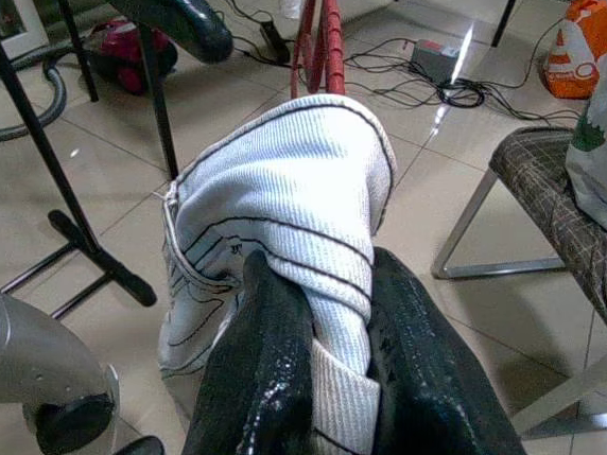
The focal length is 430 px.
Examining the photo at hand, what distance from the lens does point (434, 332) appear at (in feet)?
0.211

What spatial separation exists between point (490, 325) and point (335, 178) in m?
0.998

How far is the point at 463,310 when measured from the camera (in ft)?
3.226

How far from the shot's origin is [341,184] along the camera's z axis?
0.254 feet

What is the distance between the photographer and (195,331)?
14.2 centimetres

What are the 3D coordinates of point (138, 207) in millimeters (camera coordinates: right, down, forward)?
(-455, -55, 1175)

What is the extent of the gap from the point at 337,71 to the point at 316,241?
0.185 feet

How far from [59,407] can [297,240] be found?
49.0 centimetres

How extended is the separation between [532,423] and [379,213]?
0.823m

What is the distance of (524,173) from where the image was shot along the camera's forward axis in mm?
698

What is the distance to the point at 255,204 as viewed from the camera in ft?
0.261

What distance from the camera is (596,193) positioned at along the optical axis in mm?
601

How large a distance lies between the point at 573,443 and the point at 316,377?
3.228 ft

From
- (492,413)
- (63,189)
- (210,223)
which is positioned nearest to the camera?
(492,413)

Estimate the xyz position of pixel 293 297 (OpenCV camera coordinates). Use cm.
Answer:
(-0.2, 1.1, 6.7)

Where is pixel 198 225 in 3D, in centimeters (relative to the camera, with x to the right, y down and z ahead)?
(-2.7, -0.1, 11.0)

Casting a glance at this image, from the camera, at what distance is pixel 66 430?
461mm

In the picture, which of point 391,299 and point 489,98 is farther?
point 489,98

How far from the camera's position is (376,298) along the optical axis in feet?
0.236

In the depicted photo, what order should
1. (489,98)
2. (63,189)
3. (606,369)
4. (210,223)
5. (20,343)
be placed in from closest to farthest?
(210,223) < (20,343) < (606,369) < (63,189) < (489,98)

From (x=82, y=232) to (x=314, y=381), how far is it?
106.6cm

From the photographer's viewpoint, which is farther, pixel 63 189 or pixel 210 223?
pixel 63 189

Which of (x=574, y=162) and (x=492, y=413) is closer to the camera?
(x=492, y=413)
